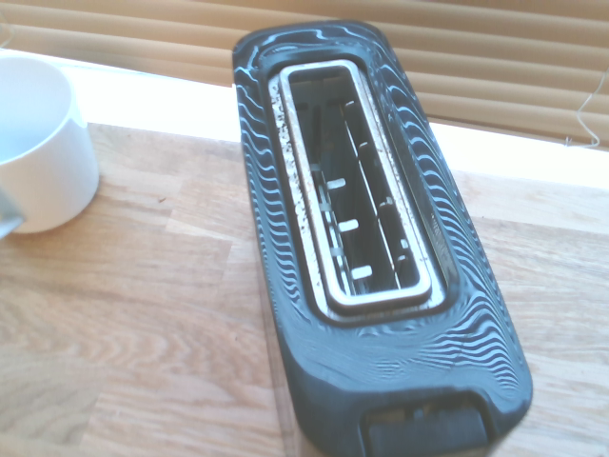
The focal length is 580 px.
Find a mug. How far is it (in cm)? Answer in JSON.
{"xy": [38, 153], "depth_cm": 37.1}
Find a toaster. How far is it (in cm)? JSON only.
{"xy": [381, 314], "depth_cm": 21.0}
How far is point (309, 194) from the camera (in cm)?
24.2
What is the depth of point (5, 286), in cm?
40.6
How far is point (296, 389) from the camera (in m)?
0.196
